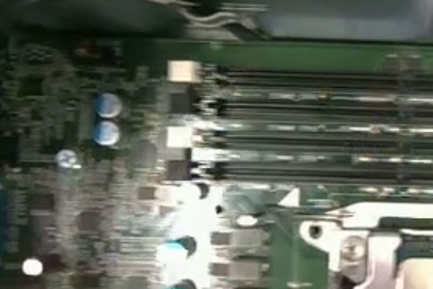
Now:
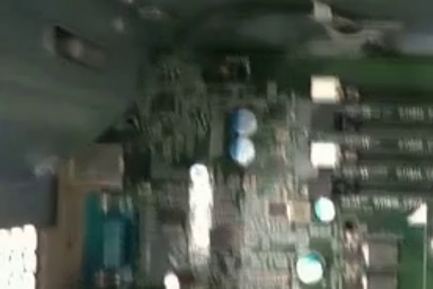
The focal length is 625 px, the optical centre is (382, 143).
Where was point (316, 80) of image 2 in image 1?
[173, 64]
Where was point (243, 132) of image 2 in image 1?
[108, 116]
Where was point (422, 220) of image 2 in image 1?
[294, 205]
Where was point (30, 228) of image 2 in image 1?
out of view
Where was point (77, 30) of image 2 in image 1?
out of view
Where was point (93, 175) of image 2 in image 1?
out of view
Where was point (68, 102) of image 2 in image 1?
out of view
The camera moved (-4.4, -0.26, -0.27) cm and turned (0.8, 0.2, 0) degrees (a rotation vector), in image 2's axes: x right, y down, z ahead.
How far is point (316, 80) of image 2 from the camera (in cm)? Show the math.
Same point in image 1: (173, 64)
Lens distortion: small
With the camera's turn undone = (173, 64) rotated by (-0.8, -0.2, 0) degrees = (171, 73)
Shift in x = 171 - 316 = -145 px
Pixels from centre = 171 - 382 = -211 px
Depth = (focal length * move right - pixels from centre * move ahead) / shift = (625 * (-4.4) - (-211) * (-0.27)) / (-145) = (-2750 - 56.97) / (-145) = -2806.97 / (-145) = 19.4 cm
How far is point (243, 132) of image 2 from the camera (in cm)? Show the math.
Same point in image 1: (108, 116)
Lens distortion: small
With the camera's turn undone = (108, 116) rotated by (-0.8, -0.2, 0) degrees = (106, 125)
Shift in x = 106 - 243 = -137 px
Pixels from centre = 106 - 382 = -276 px
Depth = (focal length * move right - pixels from centre * move ahead) / shift = (625 * (-4.4) - (-276) * (-0.27)) / (-137) = (-2750 - 74.52) / (-137) = -2824.52 / (-137) = 20.6 cm
